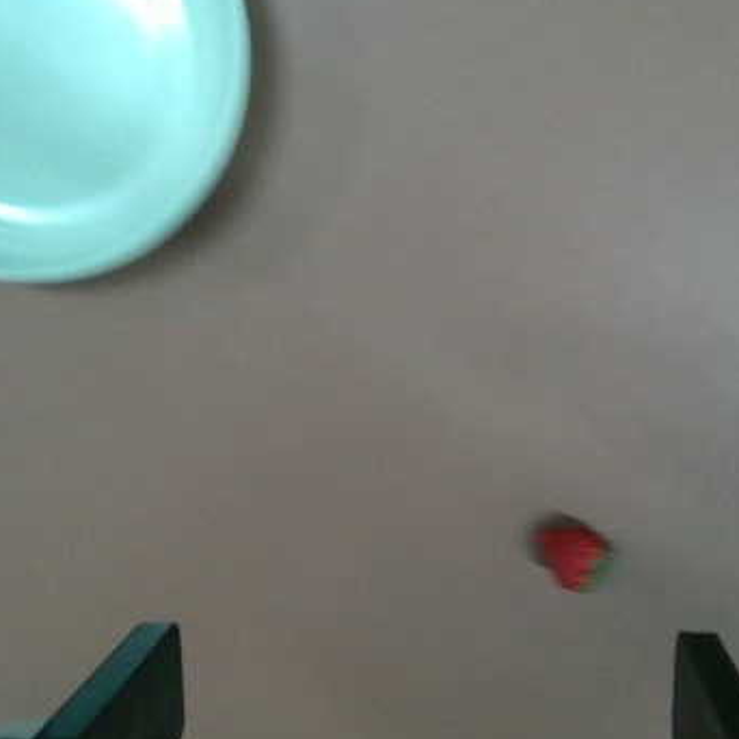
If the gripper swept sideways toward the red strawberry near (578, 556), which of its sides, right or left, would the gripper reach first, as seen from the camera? left
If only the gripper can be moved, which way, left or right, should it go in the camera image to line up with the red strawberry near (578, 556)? right
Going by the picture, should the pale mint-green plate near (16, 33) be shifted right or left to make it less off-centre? right
